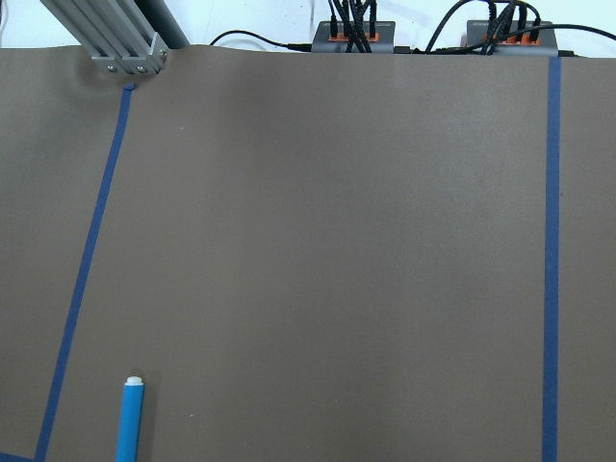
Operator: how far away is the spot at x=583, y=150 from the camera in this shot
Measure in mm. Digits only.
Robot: 367
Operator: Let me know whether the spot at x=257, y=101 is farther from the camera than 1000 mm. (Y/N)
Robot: N
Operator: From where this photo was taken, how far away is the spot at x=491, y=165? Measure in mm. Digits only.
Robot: 376
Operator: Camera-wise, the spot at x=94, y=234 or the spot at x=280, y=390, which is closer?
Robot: spot at x=280, y=390
